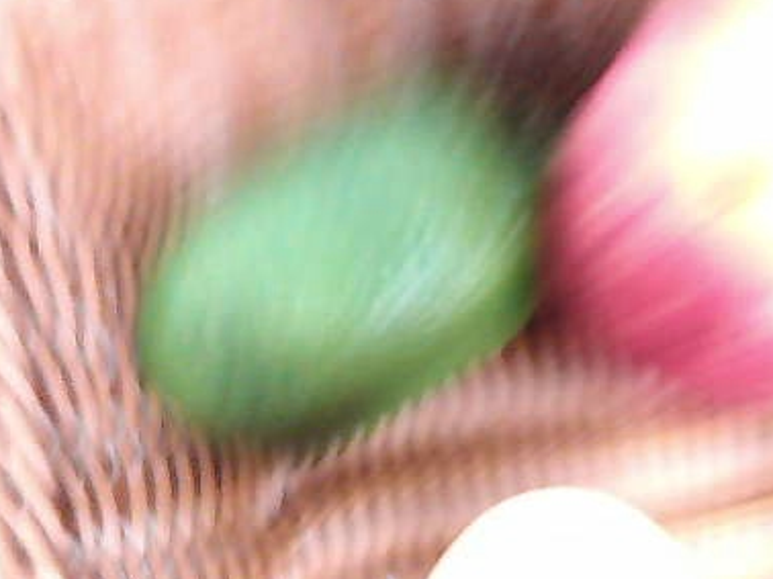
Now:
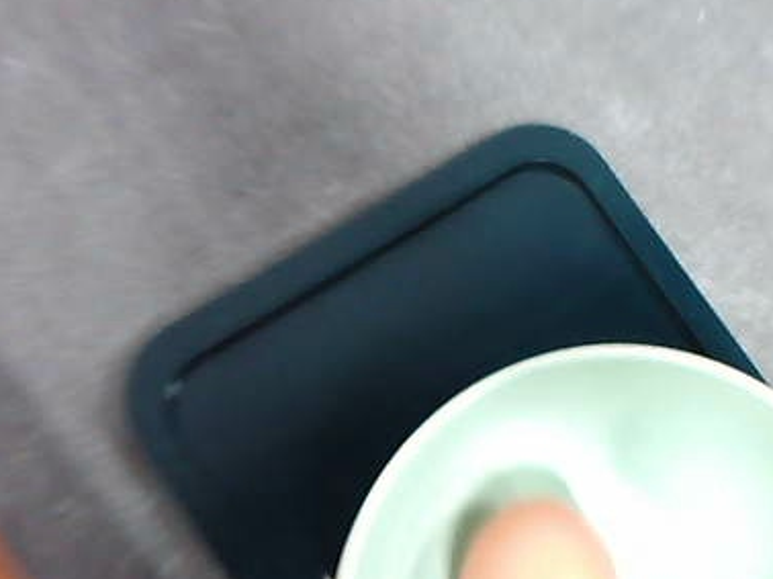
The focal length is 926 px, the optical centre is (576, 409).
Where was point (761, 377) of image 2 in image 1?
out of view
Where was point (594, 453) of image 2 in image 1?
out of view
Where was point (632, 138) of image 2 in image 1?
out of view
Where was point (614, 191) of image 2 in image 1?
out of view
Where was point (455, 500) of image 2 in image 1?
out of view
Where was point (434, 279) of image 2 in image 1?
out of view
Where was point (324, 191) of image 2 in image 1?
out of view
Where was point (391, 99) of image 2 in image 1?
out of view
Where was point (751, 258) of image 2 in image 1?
out of view
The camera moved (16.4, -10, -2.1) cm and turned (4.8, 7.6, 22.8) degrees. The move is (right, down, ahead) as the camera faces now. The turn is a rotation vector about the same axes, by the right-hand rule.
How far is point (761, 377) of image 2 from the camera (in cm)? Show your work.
Same point in image 1: out of view, so can't triangulate
Depth ≈ 29.7 cm
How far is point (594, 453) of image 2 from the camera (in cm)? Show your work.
Same point in image 1: out of view, so can't triangulate
Depth ≈ 26.7 cm
